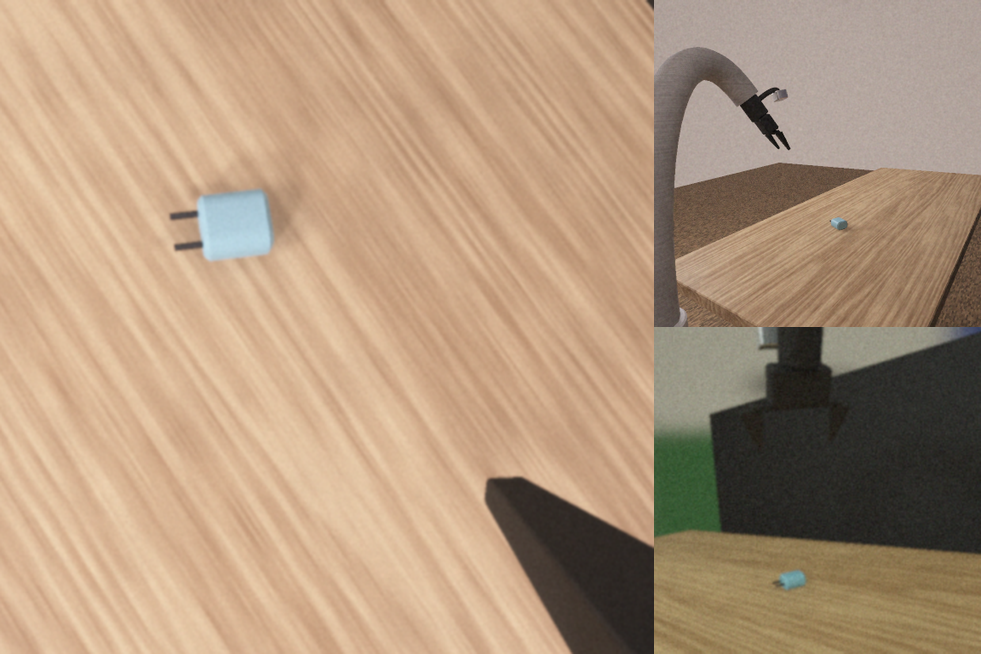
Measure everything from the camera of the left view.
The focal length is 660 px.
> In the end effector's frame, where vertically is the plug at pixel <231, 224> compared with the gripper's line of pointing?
up: 4 mm
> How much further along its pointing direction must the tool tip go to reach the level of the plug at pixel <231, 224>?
approximately 270 mm
